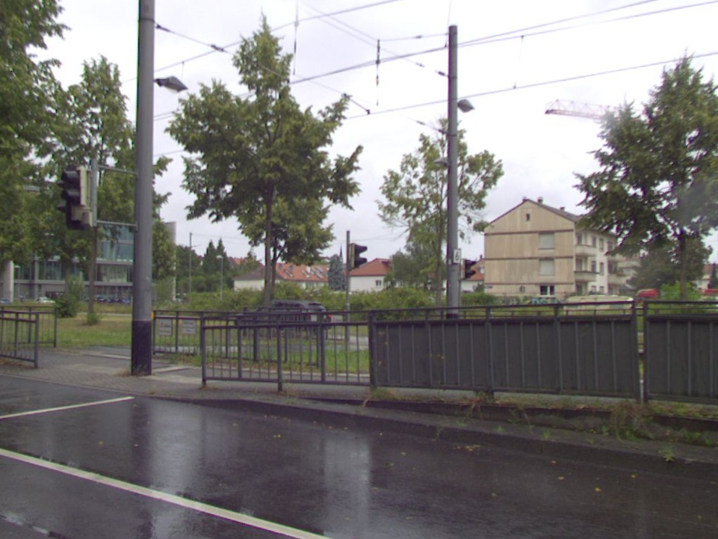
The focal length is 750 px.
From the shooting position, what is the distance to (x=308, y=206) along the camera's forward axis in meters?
38.5

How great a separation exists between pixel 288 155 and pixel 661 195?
1475 centimetres

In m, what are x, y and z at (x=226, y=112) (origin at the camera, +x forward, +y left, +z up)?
(23.35, 4.23, 4.86)

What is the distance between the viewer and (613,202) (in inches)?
1157

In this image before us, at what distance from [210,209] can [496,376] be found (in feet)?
65.7

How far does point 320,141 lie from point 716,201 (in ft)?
49.6

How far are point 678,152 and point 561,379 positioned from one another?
76.5ft

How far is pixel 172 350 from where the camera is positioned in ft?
43.3

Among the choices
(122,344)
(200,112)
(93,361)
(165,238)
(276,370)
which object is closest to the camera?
(276,370)

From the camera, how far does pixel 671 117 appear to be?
28.4m

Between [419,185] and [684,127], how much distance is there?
1052 cm

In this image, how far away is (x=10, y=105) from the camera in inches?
558

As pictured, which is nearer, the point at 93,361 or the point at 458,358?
the point at 458,358

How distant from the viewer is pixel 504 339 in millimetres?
7777

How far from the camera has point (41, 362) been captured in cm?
1132

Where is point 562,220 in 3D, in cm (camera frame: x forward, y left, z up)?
(8343, -2141, 513)

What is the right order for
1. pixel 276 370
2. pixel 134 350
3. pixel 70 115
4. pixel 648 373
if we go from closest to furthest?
pixel 648 373
pixel 276 370
pixel 134 350
pixel 70 115

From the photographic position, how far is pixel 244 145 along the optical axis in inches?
923

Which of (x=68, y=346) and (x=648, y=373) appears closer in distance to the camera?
(x=648, y=373)

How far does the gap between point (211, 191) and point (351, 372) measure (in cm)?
1654

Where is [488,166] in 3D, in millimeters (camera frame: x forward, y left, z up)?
(34210, -5598, 4451)

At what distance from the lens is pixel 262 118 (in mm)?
23982

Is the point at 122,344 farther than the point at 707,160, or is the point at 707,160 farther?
the point at 707,160
